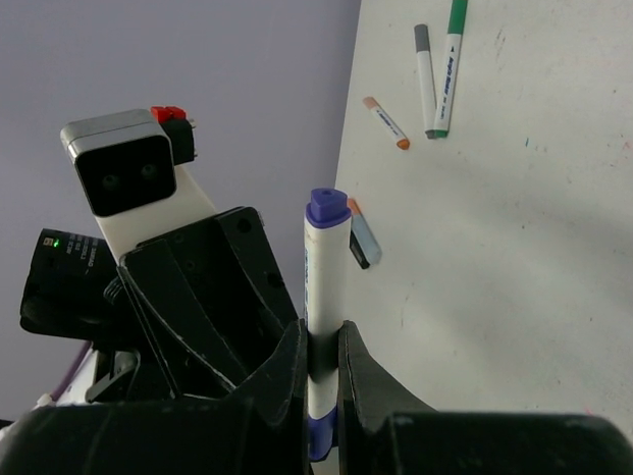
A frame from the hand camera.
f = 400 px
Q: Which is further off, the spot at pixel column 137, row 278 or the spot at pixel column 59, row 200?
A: The spot at pixel column 59, row 200.
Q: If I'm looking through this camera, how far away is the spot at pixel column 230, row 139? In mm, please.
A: About 627 mm.
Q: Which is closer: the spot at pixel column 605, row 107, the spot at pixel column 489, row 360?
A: The spot at pixel column 605, row 107.
